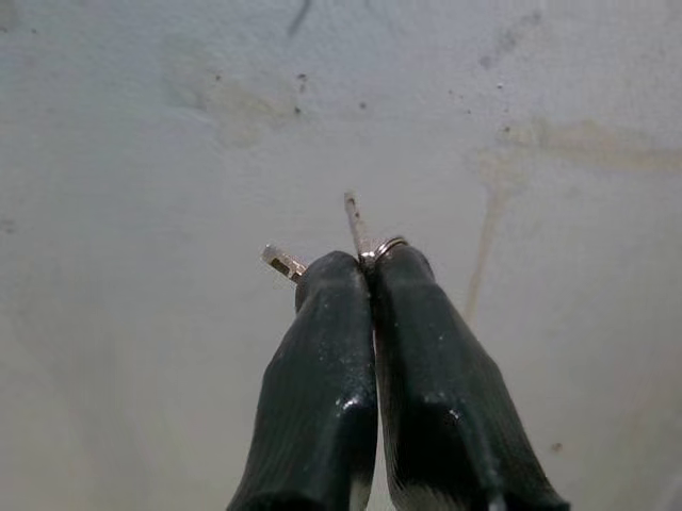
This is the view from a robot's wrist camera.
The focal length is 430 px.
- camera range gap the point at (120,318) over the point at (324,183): 3.6in
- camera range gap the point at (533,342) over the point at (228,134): 2.3in
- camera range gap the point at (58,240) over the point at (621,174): 3.4in
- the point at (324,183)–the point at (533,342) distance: 10.1in
